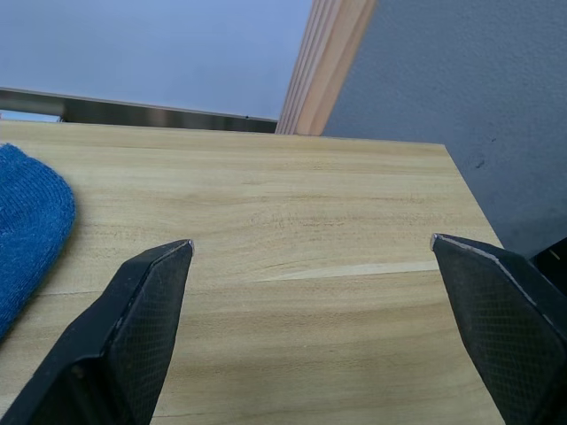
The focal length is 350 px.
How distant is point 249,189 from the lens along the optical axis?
0.20 m

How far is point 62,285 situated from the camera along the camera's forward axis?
0.15 m

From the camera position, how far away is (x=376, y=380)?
14.7 cm

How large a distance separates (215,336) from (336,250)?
0.08 metres

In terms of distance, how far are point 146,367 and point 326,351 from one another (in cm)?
9.8

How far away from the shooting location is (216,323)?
0.495 ft

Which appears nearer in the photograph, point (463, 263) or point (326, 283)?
point (463, 263)

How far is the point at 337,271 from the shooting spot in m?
0.18

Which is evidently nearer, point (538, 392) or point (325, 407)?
point (538, 392)

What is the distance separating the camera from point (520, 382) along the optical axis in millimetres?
67

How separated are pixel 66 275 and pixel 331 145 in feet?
0.56

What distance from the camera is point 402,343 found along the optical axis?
6.29 inches

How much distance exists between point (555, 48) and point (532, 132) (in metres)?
0.15

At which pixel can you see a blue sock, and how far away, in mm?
(27, 230), 158 mm

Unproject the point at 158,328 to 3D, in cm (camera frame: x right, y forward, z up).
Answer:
(-2.8, 7.7, -2.6)

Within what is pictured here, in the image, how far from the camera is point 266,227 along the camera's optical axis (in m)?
0.19

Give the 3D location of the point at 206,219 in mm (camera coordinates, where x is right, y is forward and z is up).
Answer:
(-41, 183, -5)

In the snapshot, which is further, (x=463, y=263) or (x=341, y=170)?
(x=341, y=170)
